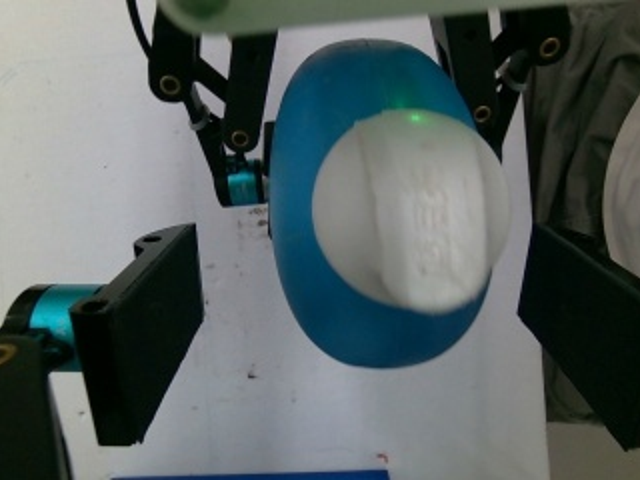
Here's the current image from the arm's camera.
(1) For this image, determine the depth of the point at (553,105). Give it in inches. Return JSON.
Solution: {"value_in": 16.0}
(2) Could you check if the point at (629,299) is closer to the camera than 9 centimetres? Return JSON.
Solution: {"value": true}
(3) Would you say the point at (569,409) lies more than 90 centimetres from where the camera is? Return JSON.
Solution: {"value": false}
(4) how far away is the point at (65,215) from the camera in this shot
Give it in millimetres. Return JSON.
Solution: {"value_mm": 391}
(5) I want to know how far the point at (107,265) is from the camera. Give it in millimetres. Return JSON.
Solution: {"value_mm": 389}
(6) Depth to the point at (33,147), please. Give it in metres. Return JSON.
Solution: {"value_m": 0.394}
